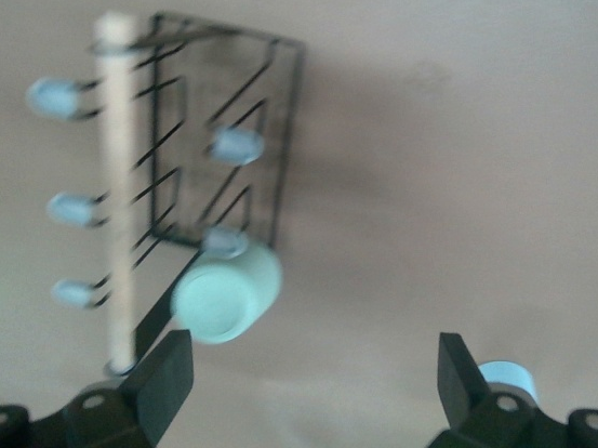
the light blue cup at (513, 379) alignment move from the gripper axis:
right by 20 centimetres and down by 18 centimetres
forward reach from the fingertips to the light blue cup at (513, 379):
28 centimetres
